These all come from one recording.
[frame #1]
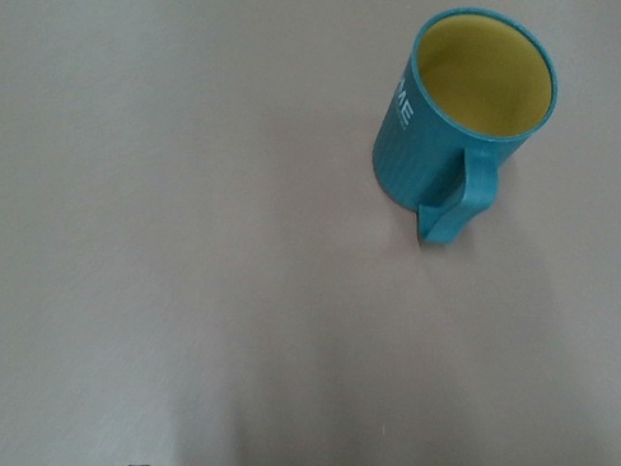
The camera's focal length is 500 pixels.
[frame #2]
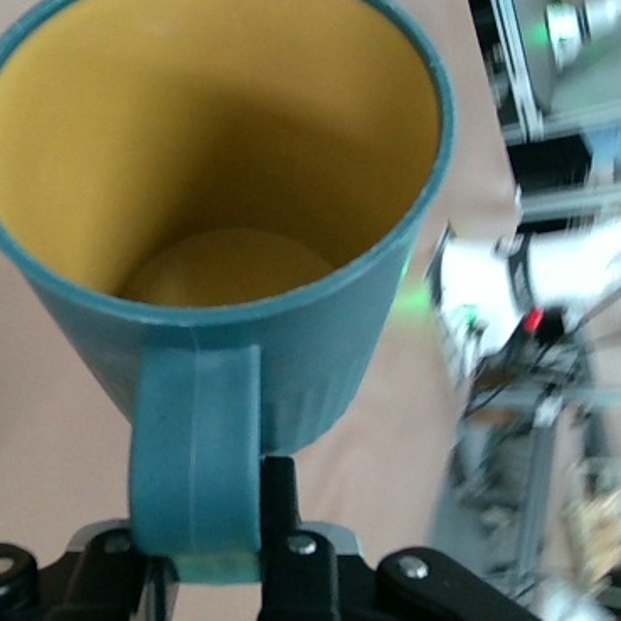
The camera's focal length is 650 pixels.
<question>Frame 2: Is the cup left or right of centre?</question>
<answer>left</answer>
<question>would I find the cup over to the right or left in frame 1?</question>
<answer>right</answer>
